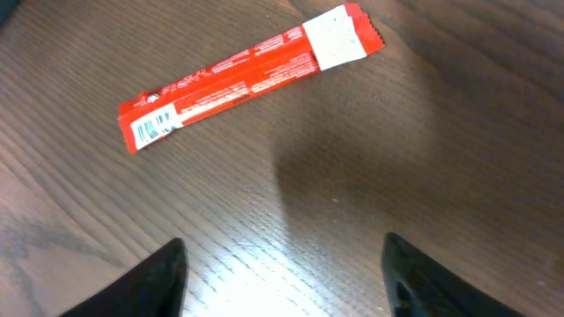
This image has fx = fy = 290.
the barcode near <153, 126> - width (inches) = 0.6
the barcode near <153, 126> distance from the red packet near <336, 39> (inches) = 4.5
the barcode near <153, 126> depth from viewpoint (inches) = 6.6
